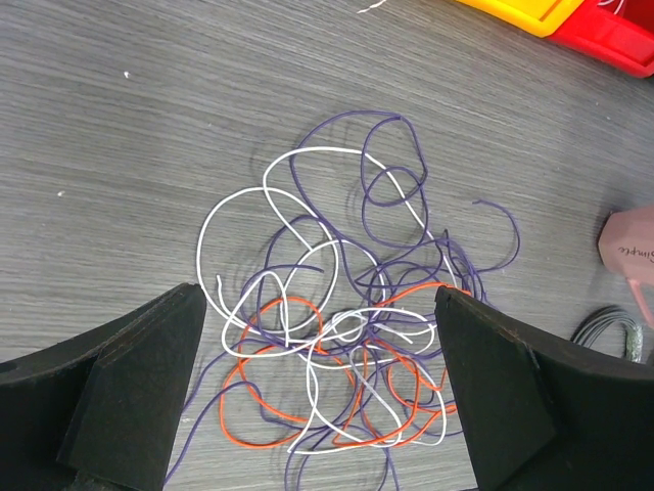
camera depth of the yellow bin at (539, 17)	27cm
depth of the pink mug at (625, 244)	36cm
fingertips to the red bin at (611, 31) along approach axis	22cm
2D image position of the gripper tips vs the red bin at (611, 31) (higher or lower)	lower
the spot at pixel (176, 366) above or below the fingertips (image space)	below
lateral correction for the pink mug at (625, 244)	right
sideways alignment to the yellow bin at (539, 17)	right: 15cm
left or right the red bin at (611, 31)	right
